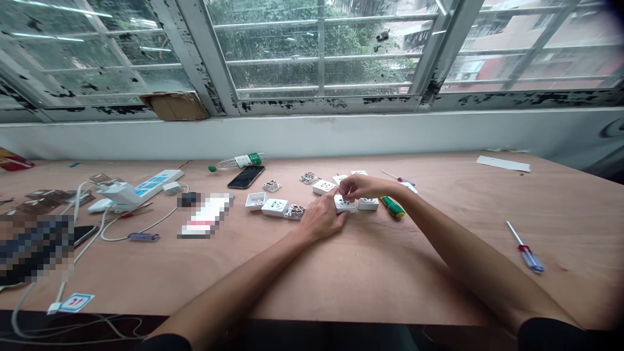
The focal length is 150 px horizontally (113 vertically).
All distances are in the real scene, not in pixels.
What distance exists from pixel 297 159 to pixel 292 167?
100 mm

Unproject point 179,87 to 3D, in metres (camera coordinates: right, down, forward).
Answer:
(-0.521, -0.464, 0.602)

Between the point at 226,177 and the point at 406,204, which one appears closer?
the point at 406,204

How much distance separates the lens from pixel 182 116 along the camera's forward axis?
1.918 feet

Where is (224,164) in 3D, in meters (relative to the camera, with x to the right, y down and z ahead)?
(-0.341, -0.062, 0.598)

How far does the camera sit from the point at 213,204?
411 mm

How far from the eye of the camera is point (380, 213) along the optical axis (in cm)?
38.5

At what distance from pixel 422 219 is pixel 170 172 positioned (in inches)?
31.79

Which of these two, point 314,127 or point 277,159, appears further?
point 277,159

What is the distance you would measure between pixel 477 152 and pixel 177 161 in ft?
4.532

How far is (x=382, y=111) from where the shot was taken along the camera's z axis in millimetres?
627

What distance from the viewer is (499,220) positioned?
0.351 metres

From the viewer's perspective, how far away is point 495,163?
574 millimetres

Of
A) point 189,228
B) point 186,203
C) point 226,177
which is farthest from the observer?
point 226,177

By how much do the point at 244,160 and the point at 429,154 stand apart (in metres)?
0.800

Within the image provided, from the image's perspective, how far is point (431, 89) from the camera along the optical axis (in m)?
0.557

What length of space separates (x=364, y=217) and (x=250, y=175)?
0.437 m

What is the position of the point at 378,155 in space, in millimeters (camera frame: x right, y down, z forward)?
(311, -128, 707)

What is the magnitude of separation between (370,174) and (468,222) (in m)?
0.287

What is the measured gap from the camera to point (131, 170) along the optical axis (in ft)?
2.227

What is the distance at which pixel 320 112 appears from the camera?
62.7cm

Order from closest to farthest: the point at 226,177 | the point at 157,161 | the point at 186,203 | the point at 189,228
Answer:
the point at 189,228 → the point at 186,203 → the point at 226,177 → the point at 157,161
